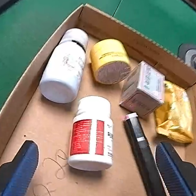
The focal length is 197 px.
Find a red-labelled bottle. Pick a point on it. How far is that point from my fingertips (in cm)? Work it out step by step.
Where the fingertips would meet: at (97, 142), depth ≈ 13.1 cm
Red-labelled bottle: at (91, 138), depth ≈ 13.7 cm
Ahead = object depth − fingertip depth = 13.7 − 13.1 = 0.6 cm
Right of the fingertips ≈ -0.4 cm
Down from the fingertips ≈ -0.1 cm
Distance = √(ahead² + right² + down²) = √(0.6² + (-0.4)² + (-0.1)²) = 0.7 cm
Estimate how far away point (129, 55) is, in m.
0.268
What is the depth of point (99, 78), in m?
0.206
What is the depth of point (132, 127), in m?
0.190
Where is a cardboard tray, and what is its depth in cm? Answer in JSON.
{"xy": [22, 106], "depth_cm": 15.6}
